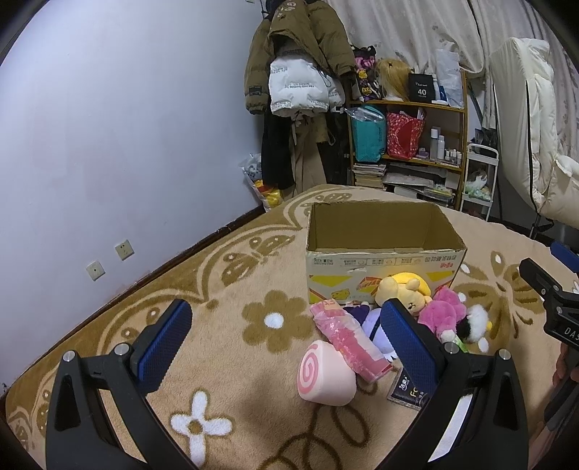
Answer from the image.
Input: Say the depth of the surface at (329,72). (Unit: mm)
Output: 888 millimeters.
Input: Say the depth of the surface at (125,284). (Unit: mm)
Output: 983 millimeters.
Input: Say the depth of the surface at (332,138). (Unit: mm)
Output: 1302 millimeters.
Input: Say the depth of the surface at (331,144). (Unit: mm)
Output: 1308 millimeters.
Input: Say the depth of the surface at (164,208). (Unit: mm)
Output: 1084 millimeters.
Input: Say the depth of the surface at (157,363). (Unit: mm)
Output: 65 millimeters.
